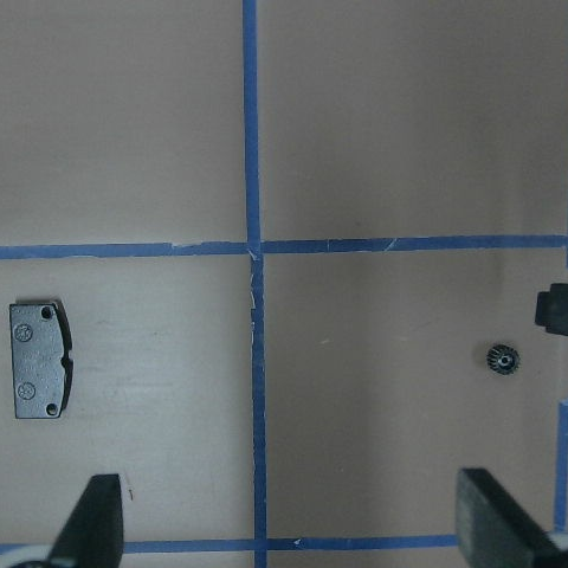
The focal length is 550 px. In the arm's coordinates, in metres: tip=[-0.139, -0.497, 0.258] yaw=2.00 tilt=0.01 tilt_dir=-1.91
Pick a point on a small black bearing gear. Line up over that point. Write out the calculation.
Small black bearing gear: pixel (503, 360)
Where the gripper would land: (259, 325)
Error right in the picture ≈ 0.187 m
Error up in the picture ≈ -0.028 m
Picture right, in the arm's axes = (cos(yaw), sin(yaw)) = (cos(2.00), sin(2.00)) = (-0.416, 0.909)
Picture up, in the arm's axes = (-sin(yaw), cos(yaw)) = (-0.909, -0.416)
Move = error right * picture right + error up * picture up = 0.187 * (-0.416, 0.909) + (-0.028) * (-0.909, -0.416) = (-0.052, 0.182) m
Goal = tip + move = (-0.139, -0.497) + (-0.052, 0.182) = (-0.191, -0.315) m
Distance to move = sqrt((-0.052)^2 + 0.182^2) = 0.189 m
Already lined up (within 0.02 m)? 0.189 >= 0.02, so no
